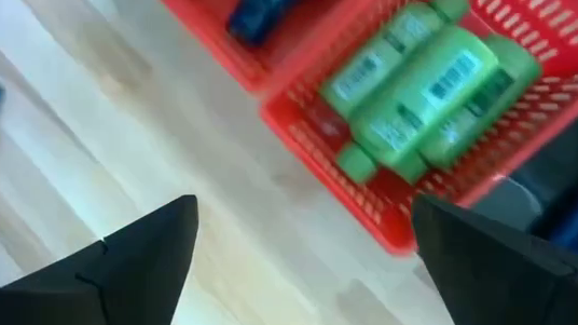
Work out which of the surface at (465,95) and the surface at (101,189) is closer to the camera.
surface at (465,95)
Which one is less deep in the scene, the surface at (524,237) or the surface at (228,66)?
surface at (524,237)
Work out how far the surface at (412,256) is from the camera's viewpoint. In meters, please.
0.240
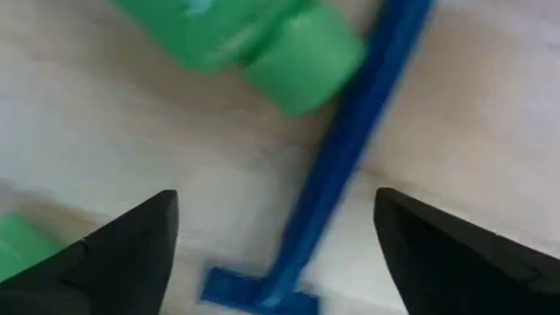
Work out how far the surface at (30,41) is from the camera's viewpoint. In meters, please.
0.091
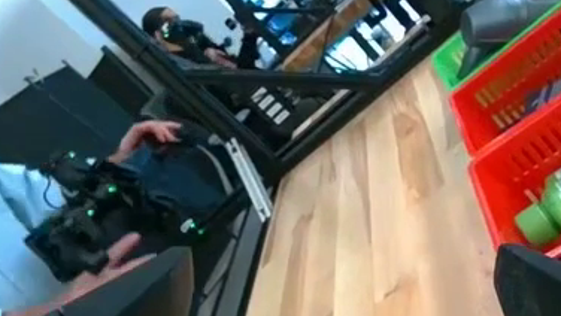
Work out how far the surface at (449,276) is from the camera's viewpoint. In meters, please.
0.338
